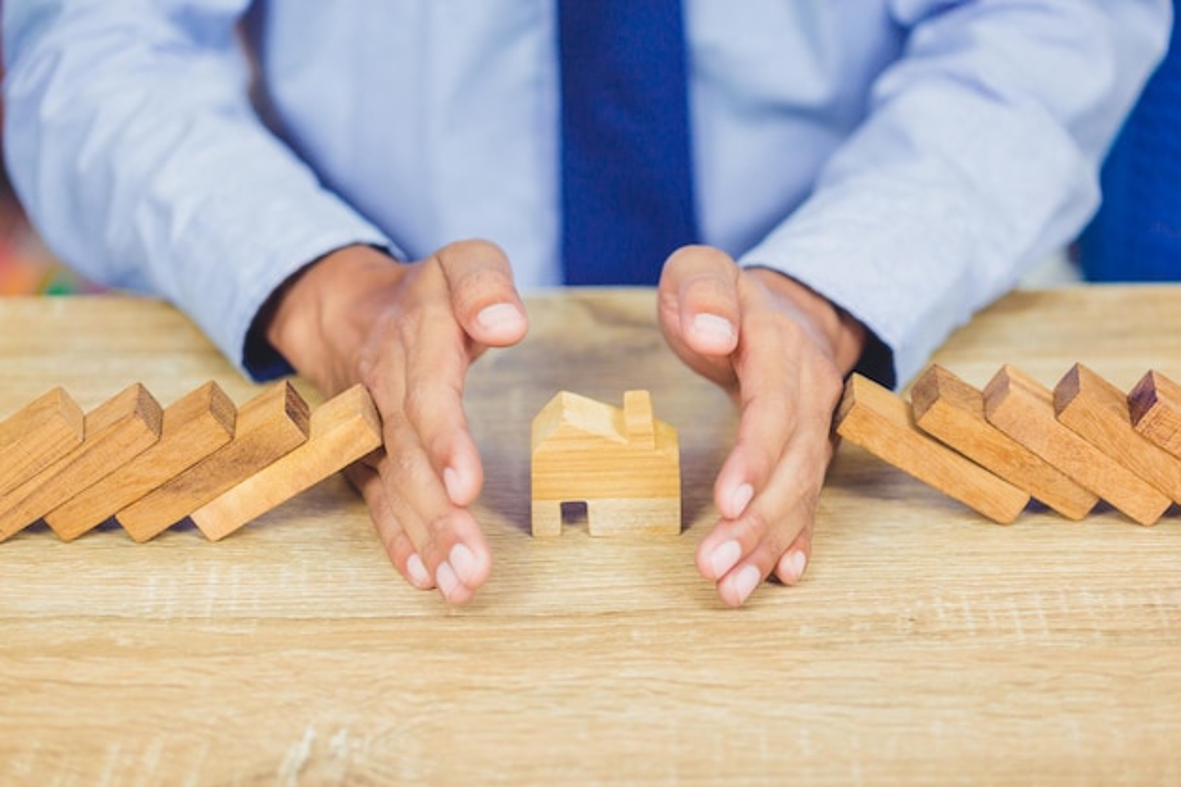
approx. length of the falling domino block at (921, 452) ... 69 millimeters
true distance the wooden block at (225, 463) to the falling domino block at (921, 452) ... 229 millimeters
